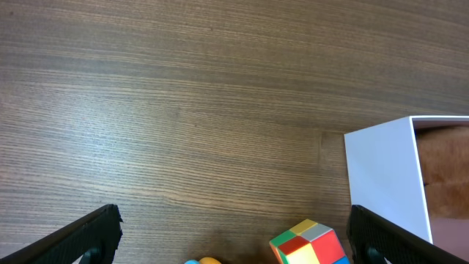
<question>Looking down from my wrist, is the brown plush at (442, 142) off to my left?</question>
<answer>no</answer>
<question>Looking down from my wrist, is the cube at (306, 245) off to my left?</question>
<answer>no</answer>
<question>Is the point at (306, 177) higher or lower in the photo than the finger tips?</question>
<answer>In the photo, the point at (306, 177) appears higher than the finger tips.</answer>
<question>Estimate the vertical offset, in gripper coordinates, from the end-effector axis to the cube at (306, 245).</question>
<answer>For the arm to point straight at the cube at (306, 245), its up/down shift in the gripper's frame is 4.1 inches down.</answer>
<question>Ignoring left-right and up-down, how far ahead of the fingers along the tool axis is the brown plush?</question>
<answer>Something like 4.6 inches.</answer>
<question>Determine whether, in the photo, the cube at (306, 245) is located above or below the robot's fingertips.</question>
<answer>The cube at (306, 245) appears below the robot's fingertips in the photo.</answer>
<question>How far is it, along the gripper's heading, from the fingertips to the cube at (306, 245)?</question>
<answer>2.7 inches ahead.</answer>
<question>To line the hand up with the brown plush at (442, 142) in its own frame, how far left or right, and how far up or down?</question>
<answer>Shift 7.4 inches to the right and 1.2 inches down.</answer>
